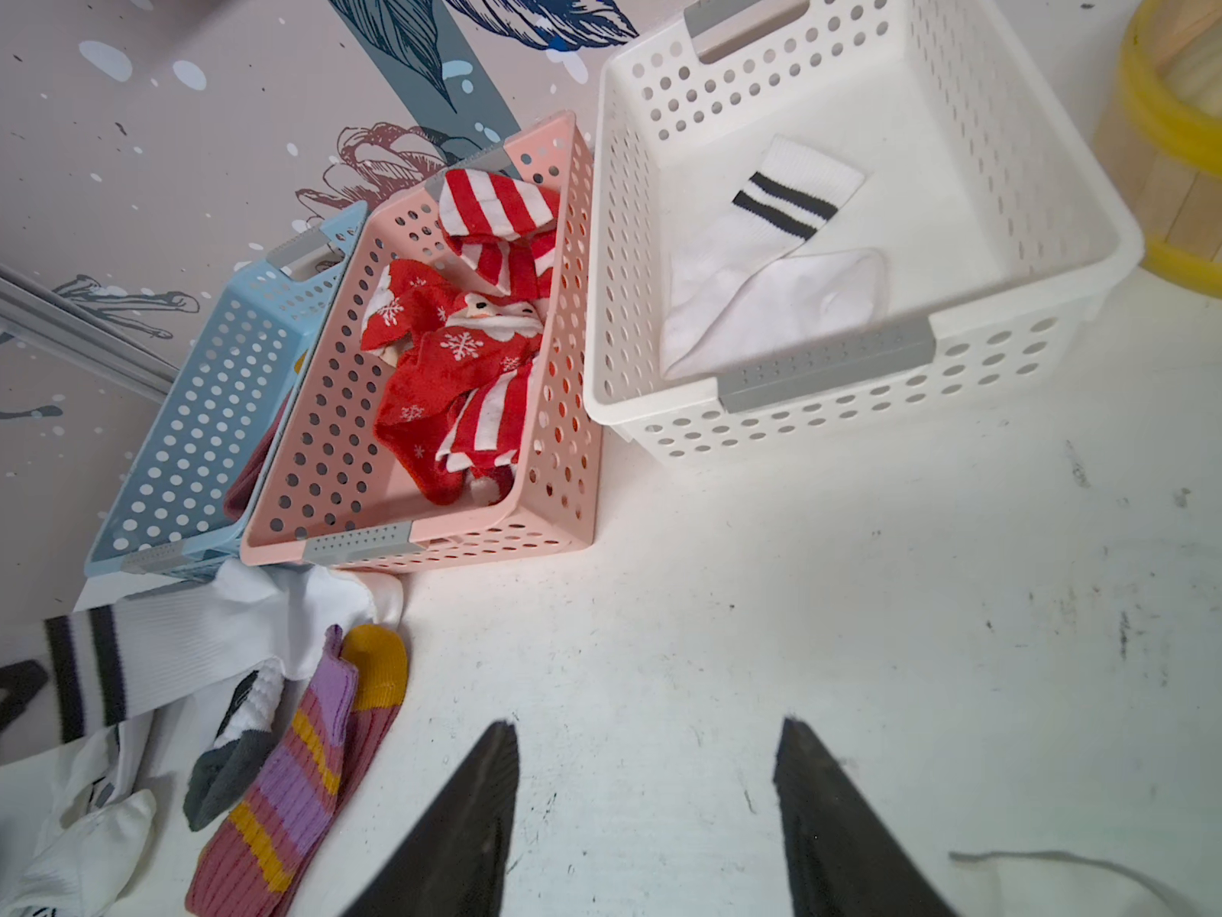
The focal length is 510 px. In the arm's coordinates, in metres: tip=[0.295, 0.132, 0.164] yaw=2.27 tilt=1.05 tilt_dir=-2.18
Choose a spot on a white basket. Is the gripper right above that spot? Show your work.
White basket: pixel (826, 373)
Where the gripper would land: (795, 767)
Offset right in the picture ≈ 0.043 m
Offset up in the picture ≈ 0.122 m
Picture right, in the arm's axes = (cos(yaw), sin(yaw)) = (cos(2.27), sin(2.27)) = (-0.644, 0.765)
Picture up, in the arm's axes = (-sin(yaw), cos(yaw)) = (-0.765, -0.644)
Move = offset right × picture right + offset up × picture up = 0.043 × (-0.644, 0.765) + 0.122 × (-0.765, -0.644) = (-0.121, -0.046) m
Target = tip + move = (0.295, 0.132) + (-0.121, -0.046) = (0.174, 0.086) m
Distance to move = √((-0.121)² + (-0.046)²) = 0.129 m
Lined up (within 0.02 m)? 0.129 ≥ 0.02, so no
